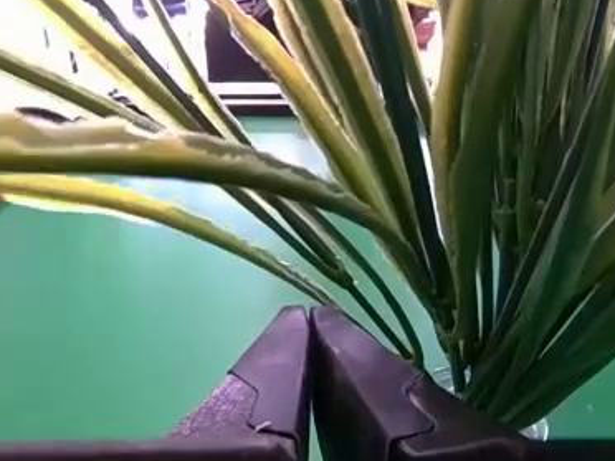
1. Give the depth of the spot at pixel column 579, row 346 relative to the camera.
approximately 10.4 cm
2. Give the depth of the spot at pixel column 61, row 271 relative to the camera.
approximately 40.3 cm
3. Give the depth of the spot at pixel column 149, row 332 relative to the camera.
approximately 33.9 cm
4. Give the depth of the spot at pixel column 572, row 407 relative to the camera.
approximately 29.2 cm
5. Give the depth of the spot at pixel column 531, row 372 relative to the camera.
approximately 10.5 cm
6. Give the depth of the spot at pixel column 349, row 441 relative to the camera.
approximately 7.5 cm
